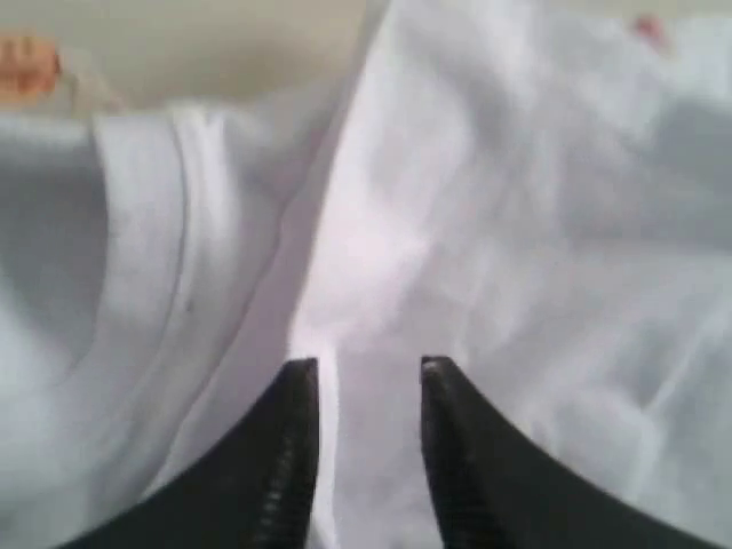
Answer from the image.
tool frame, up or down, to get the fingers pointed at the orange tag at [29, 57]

Up

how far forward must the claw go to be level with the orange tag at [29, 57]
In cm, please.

About 10.0 centimetres

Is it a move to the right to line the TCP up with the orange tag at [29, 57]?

No

